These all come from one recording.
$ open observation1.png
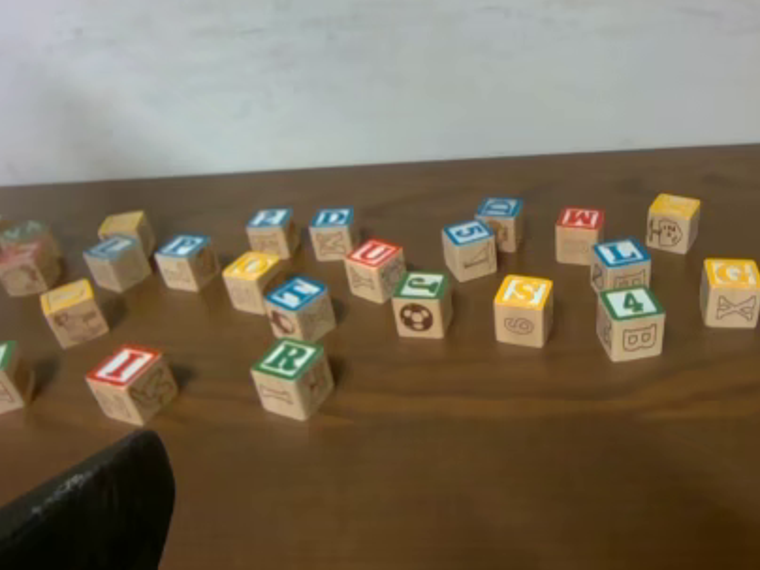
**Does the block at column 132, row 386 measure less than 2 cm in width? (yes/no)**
No.

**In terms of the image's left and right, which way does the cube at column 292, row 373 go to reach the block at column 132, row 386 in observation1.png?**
Left.

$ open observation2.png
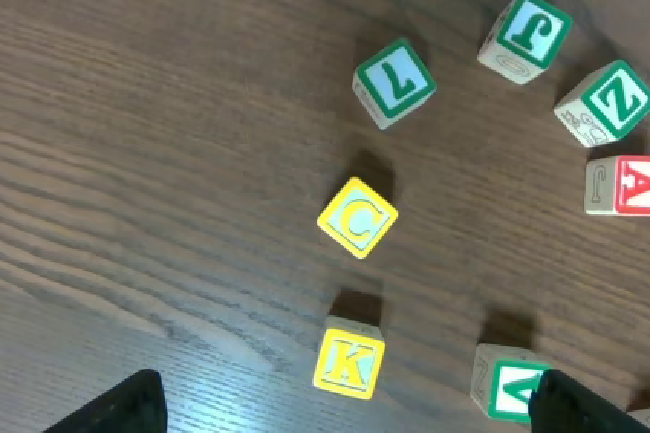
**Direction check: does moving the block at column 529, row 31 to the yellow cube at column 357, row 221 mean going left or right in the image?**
Left.

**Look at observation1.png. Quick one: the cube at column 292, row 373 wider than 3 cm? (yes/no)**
Yes.

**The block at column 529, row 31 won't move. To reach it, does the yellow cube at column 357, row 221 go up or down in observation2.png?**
Up.

